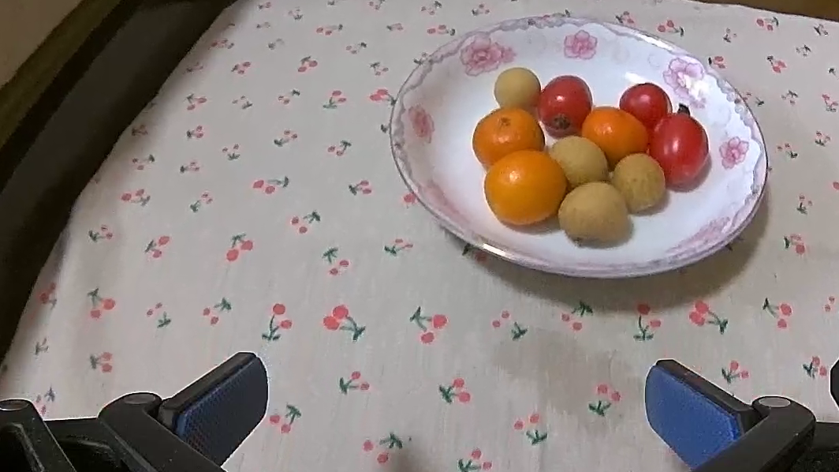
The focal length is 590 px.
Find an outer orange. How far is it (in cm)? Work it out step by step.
Pixel: (525, 189)
Opposite edges: (489, 206), (561, 169)
Size in the image = sqrt((561 - 489)**2 + (206 - 169)**2) = 81 px
Real size ~ 3.6 cm
Depth = focal length * real size / size in the image = 590 * 3.6 / 81 = 26.2 cm
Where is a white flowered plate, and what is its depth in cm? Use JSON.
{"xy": [446, 92], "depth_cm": 31.5}
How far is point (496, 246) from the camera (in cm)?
23.3
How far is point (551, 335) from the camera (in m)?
0.24
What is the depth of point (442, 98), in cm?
31.2
